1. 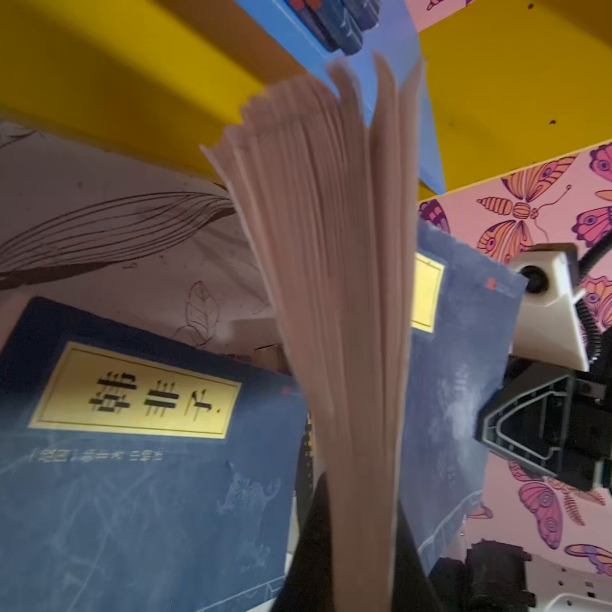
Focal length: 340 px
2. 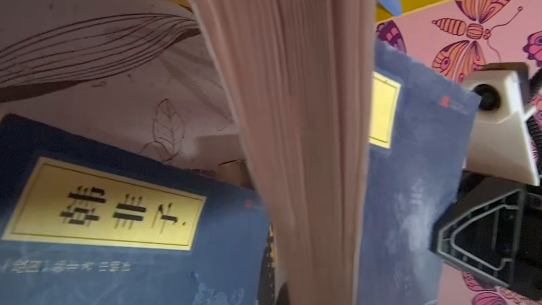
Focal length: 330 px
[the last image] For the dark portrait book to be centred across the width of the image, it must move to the right.
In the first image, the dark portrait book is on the left.
